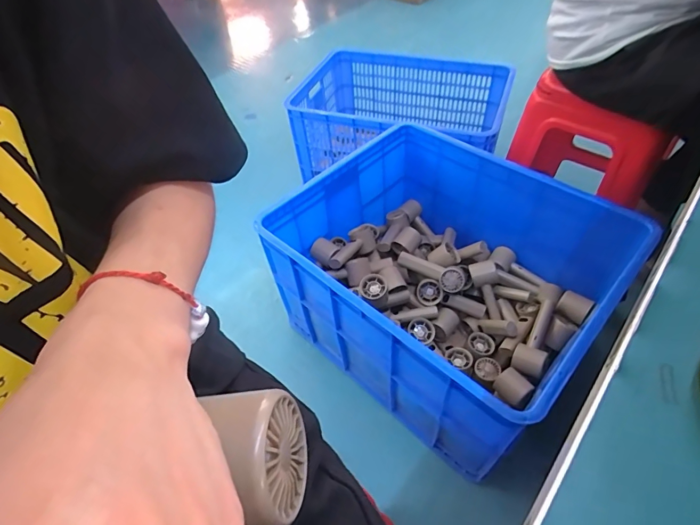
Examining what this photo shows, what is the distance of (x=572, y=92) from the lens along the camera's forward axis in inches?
30.97

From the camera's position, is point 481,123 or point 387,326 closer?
point 387,326

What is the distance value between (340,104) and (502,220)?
0.75 m

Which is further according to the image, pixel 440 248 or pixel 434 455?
pixel 440 248

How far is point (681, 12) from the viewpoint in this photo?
2.101ft

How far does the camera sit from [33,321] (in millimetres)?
188

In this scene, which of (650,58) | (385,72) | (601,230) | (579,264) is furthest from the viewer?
(385,72)

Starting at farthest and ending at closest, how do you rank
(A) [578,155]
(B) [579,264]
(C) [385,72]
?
(C) [385,72] > (A) [578,155] > (B) [579,264]

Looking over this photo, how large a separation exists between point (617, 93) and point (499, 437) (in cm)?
63.4

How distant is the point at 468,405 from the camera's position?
1.900 ft

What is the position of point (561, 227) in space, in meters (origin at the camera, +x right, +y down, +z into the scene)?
(0.446, -0.075, 0.850)

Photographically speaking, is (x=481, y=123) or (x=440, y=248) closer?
(x=440, y=248)

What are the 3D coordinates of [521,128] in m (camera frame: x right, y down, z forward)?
(0.432, -0.338, 1.018)

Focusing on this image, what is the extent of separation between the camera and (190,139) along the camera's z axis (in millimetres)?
260

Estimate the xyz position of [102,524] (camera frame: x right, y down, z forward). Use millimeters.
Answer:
(-55, 58, 89)

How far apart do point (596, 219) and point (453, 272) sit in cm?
28.6

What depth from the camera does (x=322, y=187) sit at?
0.86 meters

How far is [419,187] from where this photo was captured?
104.3 cm

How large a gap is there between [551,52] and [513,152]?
34.3 centimetres

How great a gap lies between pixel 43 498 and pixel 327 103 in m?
1.34

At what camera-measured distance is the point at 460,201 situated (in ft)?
3.27

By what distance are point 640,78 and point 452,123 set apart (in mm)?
686

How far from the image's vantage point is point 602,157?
1081 millimetres
